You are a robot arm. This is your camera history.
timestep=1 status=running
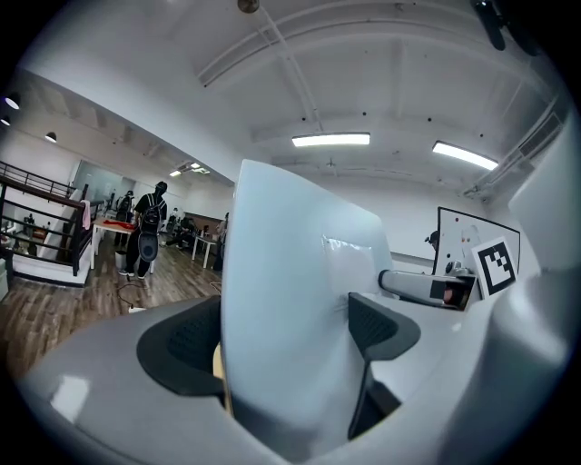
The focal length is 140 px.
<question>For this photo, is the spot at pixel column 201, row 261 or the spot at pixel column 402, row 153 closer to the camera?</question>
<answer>The spot at pixel column 402, row 153 is closer.</answer>
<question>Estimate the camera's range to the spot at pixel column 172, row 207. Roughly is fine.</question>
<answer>About 546 centimeters from the camera.</answer>
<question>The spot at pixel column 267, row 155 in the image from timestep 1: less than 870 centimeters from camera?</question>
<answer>yes</answer>
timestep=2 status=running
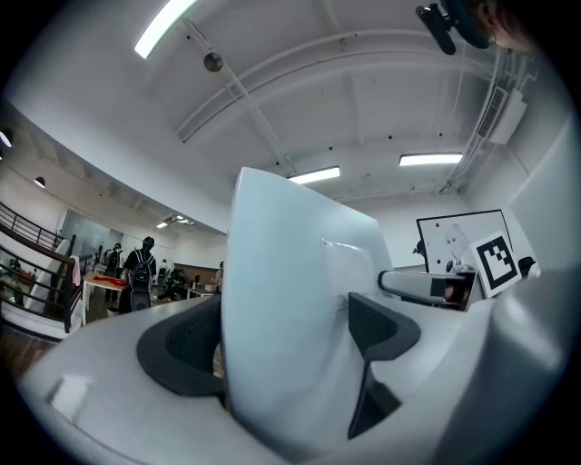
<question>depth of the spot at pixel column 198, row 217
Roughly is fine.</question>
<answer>Somewhere near 237 centimeters.</answer>
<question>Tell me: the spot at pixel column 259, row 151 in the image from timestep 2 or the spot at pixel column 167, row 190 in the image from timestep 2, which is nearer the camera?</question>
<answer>The spot at pixel column 167, row 190 in the image from timestep 2 sits closer.</answer>
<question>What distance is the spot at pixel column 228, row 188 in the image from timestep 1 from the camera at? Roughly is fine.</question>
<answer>Roughly 518 centimeters from the viewpoint.</answer>
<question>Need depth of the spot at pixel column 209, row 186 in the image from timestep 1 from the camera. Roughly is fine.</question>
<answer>Close to 572 centimeters.</answer>
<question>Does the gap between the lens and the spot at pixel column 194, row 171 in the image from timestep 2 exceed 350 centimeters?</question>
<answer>no</answer>
